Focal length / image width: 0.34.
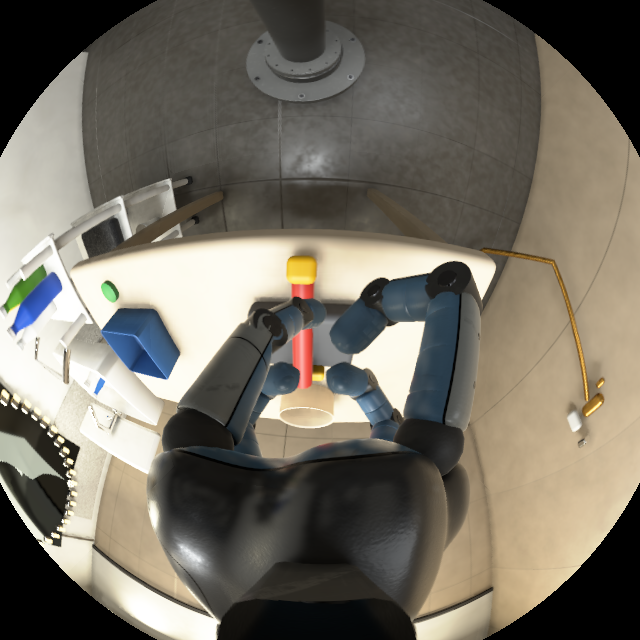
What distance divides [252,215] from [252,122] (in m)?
0.462

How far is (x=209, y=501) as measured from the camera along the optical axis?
0.025m

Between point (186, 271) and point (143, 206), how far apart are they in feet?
2.957

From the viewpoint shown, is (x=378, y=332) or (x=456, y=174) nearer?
(x=378, y=332)

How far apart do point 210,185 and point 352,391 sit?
3.672ft

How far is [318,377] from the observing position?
298mm

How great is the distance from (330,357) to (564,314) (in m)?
1.200

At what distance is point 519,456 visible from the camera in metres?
0.681

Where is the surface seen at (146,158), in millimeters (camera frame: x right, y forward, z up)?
(-913, 642, 850)

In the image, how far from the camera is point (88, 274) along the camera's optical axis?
23.4 cm

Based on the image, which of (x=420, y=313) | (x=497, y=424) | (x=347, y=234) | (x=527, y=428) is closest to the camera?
(x=420, y=313)

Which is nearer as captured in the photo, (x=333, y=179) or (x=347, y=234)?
(x=347, y=234)

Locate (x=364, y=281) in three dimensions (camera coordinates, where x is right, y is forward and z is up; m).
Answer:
(0.053, 0.251, 0.046)

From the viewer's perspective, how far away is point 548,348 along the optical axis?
2.157 feet

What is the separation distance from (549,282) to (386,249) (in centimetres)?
120.0

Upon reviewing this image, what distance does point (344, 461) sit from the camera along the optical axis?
27 mm

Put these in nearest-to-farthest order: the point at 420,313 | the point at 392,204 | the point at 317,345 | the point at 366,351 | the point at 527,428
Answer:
the point at 420,313 → the point at 317,345 → the point at 366,351 → the point at 392,204 → the point at 527,428

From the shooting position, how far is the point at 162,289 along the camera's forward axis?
0.263 meters

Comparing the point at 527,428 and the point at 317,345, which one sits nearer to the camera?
the point at 317,345

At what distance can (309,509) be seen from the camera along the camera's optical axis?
0.069 ft

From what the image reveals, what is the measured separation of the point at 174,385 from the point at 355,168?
1.039 m

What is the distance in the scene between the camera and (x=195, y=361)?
380mm

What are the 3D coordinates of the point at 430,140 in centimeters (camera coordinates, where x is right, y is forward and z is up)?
(49.0, 63.5, 79.7)
